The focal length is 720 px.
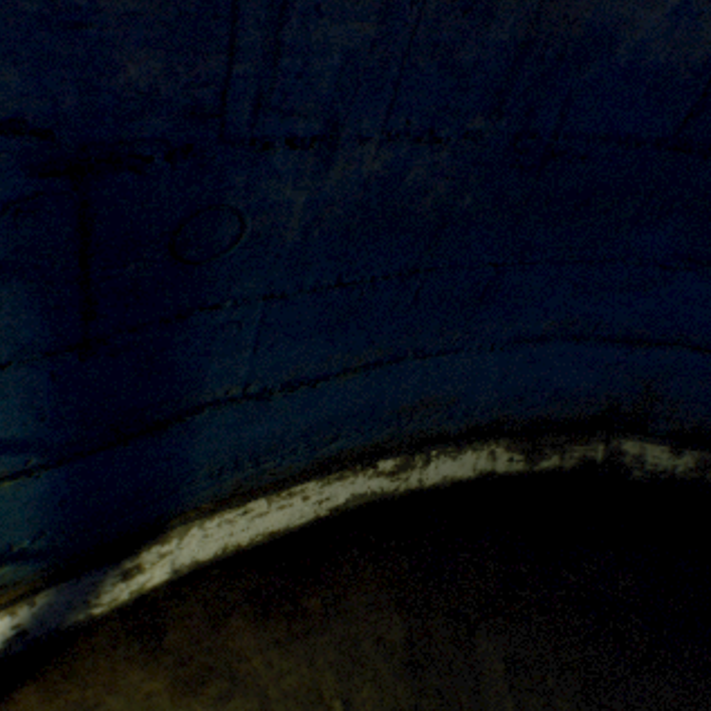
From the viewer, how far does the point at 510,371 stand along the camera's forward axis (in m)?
2.19

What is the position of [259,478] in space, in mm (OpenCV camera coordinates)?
(-265, 354, 2000)

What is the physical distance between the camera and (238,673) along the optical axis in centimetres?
181

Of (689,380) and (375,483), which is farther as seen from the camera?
(689,380)

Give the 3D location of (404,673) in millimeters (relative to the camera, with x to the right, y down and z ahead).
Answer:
(141, 904, 1923)

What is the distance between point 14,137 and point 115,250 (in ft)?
0.80

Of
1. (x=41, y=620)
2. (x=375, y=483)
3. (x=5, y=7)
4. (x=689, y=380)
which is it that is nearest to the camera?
(x=5, y=7)

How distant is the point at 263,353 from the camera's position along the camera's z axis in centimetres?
159

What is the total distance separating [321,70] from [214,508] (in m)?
1.21

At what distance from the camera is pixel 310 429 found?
1945 mm

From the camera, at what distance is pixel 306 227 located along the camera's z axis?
138 cm

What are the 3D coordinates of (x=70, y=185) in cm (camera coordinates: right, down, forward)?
(-38, -22, 104)

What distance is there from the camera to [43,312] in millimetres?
1162

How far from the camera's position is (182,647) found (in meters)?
1.83

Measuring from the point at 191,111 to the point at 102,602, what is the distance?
4.21ft

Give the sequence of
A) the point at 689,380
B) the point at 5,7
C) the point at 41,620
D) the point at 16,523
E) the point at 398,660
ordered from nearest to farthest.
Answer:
the point at 5,7, the point at 16,523, the point at 41,620, the point at 398,660, the point at 689,380

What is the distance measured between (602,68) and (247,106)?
73cm

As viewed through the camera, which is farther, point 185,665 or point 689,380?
point 689,380

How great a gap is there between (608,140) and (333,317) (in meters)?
0.71

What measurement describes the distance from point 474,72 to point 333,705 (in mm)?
1527

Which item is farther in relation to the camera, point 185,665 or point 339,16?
point 185,665

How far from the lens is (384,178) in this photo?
139 cm

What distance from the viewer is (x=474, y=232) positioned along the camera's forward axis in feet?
5.44
